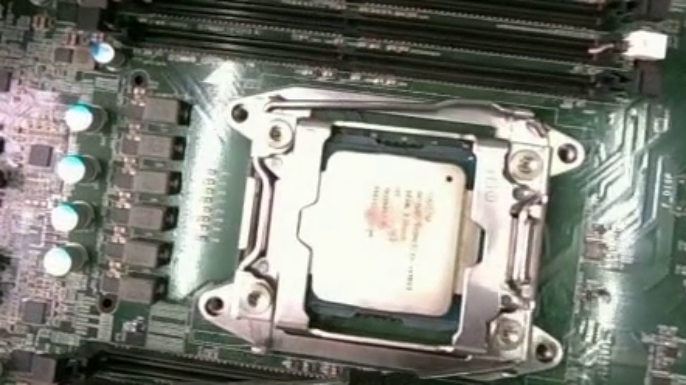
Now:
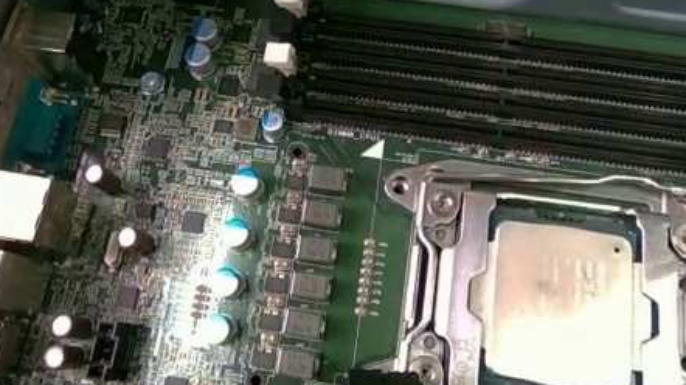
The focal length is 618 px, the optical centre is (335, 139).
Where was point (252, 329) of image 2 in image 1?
[101, 257]
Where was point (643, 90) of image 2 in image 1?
[501, 3]
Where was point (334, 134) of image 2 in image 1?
[175, 59]
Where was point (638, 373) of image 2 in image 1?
[459, 296]
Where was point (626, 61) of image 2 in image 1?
out of view
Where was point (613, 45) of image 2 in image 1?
out of view
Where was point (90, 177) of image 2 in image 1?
out of view
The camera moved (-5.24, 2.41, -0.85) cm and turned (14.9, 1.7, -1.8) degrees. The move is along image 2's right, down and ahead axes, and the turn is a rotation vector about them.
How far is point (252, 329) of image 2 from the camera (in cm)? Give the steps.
In image 1: (101, 257)
Lens distortion: small
With the camera's turn undone = (101, 257) rotated by (-14.9, -1.7, 1.8) degrees = (51, 430)
Parallax in x = 51 - 252 = -201 px
Pixels from centre = 51 - 335 = -284 px
Depth = (focal length * move right - pixels from centre * move ahead) / parallax = (618 * (-5.24) - (-284) * (-0.85)) / (-201) = (-3238.32 - 241.4) / (-201) = -3479.72 / (-201) = 17.3 cm
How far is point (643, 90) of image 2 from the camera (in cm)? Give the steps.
In image 1: (501, 3)
Lens distortion: small
With the camera's turn undone = (501, 3) rotated by (-14.9, -1.7, 1.8) degrees = (480, 171)
Parallax in x = 480 - 643 = -163 px
Pixels from centre = 480 - 335 = 145 px
Depth = (focal length * move right - pixels from centre * move ahead) / parallax = (618 * (-5.24) - 145 * (-0.85)) / (-163) = (-3238.32 - (-123.25)) / (-163) = -3115.07 / (-163) = 19.1 cm
